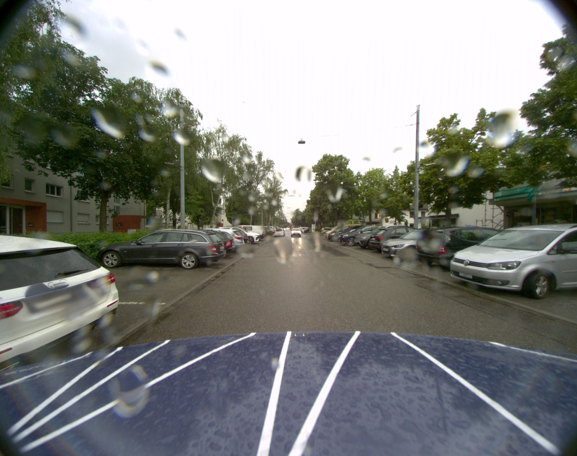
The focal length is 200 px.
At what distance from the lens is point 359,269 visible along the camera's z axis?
27.3ft

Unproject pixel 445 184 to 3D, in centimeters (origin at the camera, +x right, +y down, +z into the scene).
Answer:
(1272, -370, 1651)

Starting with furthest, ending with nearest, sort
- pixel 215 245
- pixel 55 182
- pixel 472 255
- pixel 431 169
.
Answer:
pixel 55 182 → pixel 431 169 → pixel 215 245 → pixel 472 255

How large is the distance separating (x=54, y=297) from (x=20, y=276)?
36 cm

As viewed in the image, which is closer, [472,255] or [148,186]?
[472,255]

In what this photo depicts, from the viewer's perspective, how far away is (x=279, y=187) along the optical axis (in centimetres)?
4628

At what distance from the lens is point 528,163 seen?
9.88m

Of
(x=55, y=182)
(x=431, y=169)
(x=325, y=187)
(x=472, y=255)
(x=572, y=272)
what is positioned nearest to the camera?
(x=572, y=272)

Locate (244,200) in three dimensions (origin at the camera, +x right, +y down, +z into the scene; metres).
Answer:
(-7.46, -4.97, 33.91)

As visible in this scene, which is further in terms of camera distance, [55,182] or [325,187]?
[325,187]

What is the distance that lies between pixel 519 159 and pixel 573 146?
8.30 feet

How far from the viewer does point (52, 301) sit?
2.19 meters

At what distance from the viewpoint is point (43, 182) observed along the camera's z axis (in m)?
19.2

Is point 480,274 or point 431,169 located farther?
point 431,169

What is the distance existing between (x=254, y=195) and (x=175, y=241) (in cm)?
2942

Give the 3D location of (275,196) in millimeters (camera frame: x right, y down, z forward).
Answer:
(-2768, -6386, 38163)

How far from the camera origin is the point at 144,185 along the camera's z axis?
20321 mm

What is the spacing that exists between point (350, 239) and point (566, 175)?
1236cm

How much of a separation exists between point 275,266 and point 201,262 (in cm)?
302

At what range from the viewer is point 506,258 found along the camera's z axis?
4.79m

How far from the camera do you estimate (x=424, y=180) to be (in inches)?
655

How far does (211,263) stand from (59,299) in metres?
5.34

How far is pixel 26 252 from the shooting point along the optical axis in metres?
2.59
